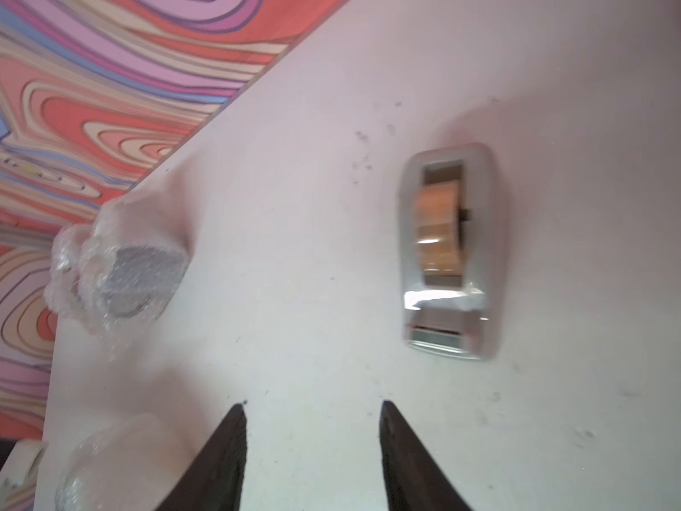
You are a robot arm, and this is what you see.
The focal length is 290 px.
In camera coordinates, pixel (143,131) has a depth of 0.452 m.
Relative to the camera, the tape dispenser near (448,252) sits at a depth of 0.162 m.
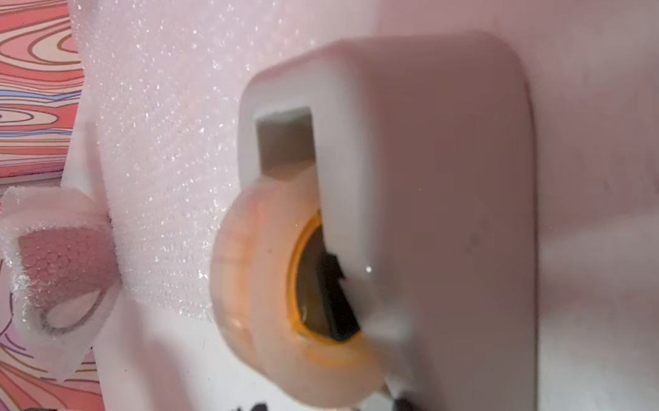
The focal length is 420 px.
In camera coordinates, the white tape dispenser near (456,202) has a depth of 0.087 m.
Relative to the camera, pixel (296,390) sits at a depth of 0.091 m.
